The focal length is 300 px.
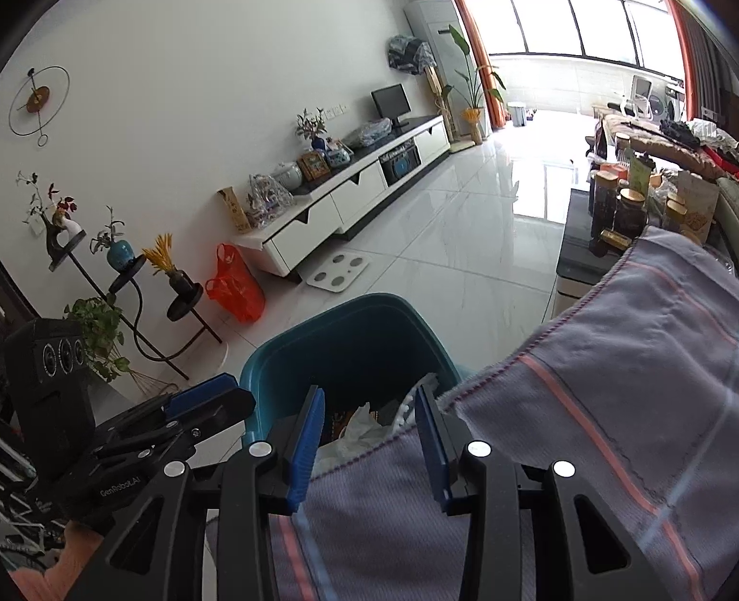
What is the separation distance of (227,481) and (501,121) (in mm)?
3707

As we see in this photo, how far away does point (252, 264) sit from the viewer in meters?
1.627

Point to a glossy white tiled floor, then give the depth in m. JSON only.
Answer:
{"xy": [468, 237], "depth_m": 1.499}

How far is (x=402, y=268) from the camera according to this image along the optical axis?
4.800 ft

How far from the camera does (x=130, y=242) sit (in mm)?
1131

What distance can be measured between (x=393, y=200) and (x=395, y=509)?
211.3cm

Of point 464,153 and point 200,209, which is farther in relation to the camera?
point 464,153

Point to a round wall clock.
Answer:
(36, 101)

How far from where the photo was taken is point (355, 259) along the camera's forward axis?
164.5cm

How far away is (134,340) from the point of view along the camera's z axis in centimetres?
113.9

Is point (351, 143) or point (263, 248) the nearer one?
point (263, 248)

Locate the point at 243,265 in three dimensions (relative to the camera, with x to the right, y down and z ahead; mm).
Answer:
(-700, -200, 1532)

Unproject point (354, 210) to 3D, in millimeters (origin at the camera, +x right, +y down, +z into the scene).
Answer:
(-92, -562, 1785)

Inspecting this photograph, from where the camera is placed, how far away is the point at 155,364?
135.5 cm

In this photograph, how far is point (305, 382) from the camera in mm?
355

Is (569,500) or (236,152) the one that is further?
(236,152)

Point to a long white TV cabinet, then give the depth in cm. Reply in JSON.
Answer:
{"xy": [353, 199], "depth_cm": 174.8}

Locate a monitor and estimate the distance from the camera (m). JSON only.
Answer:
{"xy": [391, 102], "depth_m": 2.106}

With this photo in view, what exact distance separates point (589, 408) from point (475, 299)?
43.63 inches

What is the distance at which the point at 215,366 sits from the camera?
1392 millimetres

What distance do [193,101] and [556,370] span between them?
6.195ft
